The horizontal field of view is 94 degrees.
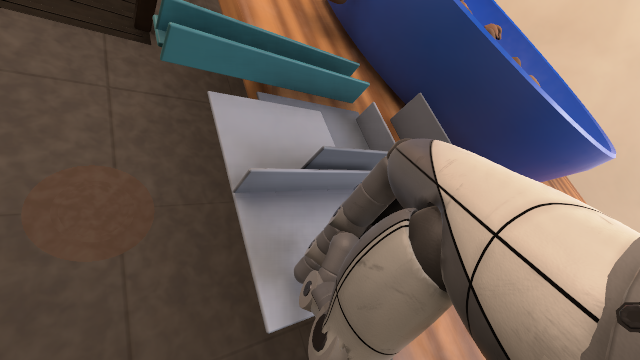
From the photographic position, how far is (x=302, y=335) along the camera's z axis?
94.2 cm

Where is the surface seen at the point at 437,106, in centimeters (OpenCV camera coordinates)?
(16.8, -10.5, 42.7)

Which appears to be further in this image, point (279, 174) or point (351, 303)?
point (279, 174)

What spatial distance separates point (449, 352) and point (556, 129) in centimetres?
32.8

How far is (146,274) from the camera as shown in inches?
31.00

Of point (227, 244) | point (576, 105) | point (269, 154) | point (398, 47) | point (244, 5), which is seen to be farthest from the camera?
point (227, 244)

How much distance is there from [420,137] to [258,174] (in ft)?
0.833

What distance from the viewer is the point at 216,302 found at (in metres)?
0.849

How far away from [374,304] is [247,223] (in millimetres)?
132

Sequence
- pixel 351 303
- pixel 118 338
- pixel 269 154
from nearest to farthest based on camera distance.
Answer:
1. pixel 351 303
2. pixel 269 154
3. pixel 118 338

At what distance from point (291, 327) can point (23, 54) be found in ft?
3.797

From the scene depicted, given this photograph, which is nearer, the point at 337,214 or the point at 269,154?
the point at 337,214

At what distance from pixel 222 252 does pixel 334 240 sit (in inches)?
34.27

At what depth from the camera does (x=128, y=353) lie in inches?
27.09

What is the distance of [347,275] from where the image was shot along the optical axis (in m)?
0.093

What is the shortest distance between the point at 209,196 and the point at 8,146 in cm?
50.6

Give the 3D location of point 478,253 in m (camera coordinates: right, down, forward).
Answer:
(0.034, 0.016, 0.064)

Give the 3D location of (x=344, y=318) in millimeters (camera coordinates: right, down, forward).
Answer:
(8, 43, 93)

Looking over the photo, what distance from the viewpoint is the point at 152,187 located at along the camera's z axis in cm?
91.2

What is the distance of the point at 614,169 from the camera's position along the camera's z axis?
1.472 meters

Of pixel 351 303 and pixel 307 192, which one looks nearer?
pixel 351 303

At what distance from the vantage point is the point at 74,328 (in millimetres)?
659

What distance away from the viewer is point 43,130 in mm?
823
